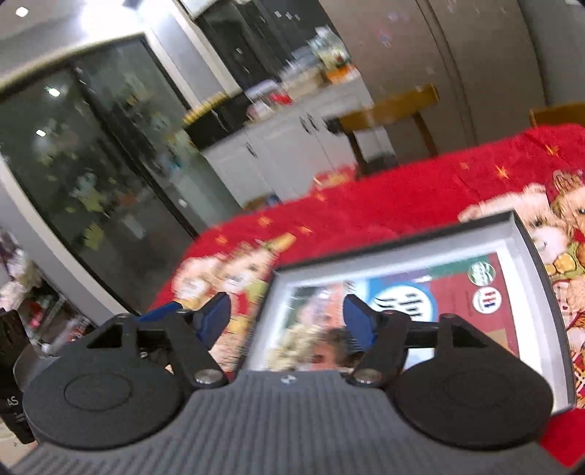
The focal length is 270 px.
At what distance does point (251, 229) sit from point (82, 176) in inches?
55.76

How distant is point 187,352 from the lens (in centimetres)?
6.7

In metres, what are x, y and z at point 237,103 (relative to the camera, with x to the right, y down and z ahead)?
(-0.387, -0.962, 1.863)

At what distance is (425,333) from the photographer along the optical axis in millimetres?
78

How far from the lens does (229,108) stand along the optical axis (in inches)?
70.45

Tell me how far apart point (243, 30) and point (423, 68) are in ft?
4.975

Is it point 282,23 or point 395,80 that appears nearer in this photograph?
point 395,80

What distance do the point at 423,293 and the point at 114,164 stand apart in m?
1.887

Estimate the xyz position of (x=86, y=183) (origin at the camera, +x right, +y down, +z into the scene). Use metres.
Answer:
(-1.247, -0.299, 1.320)

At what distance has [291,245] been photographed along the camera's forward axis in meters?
0.472

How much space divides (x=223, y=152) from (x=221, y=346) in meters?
1.827

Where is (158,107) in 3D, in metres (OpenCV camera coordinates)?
(-1.072, -1.020, 1.881)

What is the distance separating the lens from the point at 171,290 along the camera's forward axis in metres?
0.562

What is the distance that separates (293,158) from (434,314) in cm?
171.6

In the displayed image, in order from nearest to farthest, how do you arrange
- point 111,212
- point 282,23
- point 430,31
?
point 430,31, point 111,212, point 282,23

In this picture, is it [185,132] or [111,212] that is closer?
[111,212]

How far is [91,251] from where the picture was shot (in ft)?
4.214

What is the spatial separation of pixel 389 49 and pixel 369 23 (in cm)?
14.8

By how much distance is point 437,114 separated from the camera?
3.450ft

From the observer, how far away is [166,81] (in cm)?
197.1

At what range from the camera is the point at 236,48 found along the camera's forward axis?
6.028 ft

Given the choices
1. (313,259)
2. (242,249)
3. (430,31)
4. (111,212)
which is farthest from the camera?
(111,212)

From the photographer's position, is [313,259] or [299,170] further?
[299,170]
